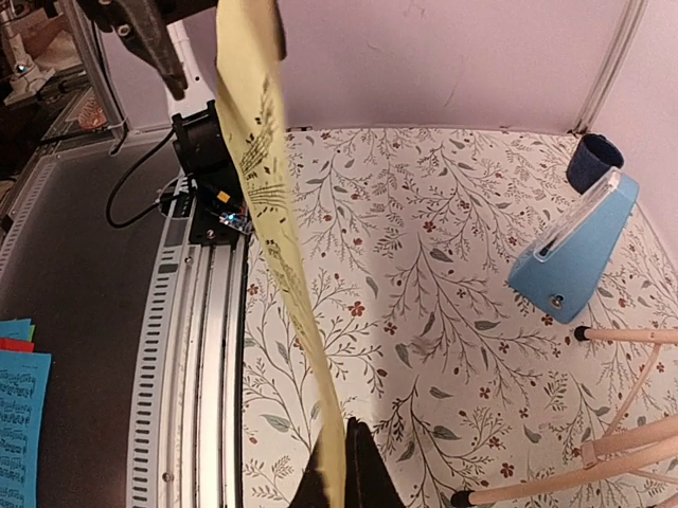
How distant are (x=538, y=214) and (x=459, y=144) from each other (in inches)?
7.53

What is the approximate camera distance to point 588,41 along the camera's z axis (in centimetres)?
52.7

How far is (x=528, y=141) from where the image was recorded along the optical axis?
2.046ft

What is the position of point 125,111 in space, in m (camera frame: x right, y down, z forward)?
(-0.432, -0.281, 0.601)

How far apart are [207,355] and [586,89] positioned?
88.6cm

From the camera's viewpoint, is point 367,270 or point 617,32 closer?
point 367,270

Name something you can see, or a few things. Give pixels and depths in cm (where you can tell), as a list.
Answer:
- sheet (265,180)
- metronome (577,249): 34.2 cm
- small dark blue cup (593,161): 48.3 cm

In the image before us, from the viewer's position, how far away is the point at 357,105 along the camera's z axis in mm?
668

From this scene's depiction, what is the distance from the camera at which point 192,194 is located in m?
0.526

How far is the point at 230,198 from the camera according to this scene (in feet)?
1.590

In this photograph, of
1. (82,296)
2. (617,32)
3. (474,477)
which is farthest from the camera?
(617,32)

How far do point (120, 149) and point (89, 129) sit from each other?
125mm

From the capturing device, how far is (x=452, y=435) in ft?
1.099

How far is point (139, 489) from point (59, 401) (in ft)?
0.522

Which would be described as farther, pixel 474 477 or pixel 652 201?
pixel 652 201

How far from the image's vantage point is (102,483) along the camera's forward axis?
0.284 meters

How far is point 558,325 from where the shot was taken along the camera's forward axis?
405mm

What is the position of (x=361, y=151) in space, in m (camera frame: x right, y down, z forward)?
(0.035, -0.166, 0.586)
